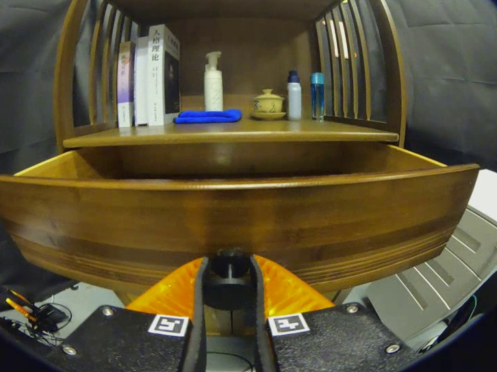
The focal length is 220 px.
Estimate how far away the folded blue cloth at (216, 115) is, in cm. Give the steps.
Real size ≈ 14.1 cm
Endpoints: (176, 117), (241, 115)
Size in the image = √((241 − 176)² + (117 − 115)²) = 65 px
Distance = focal length × real size / size in the image = 220 × 14.1 / 65 = 47.7 cm
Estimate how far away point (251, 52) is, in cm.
55.9
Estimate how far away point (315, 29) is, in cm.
51.0
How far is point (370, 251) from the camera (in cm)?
15.3
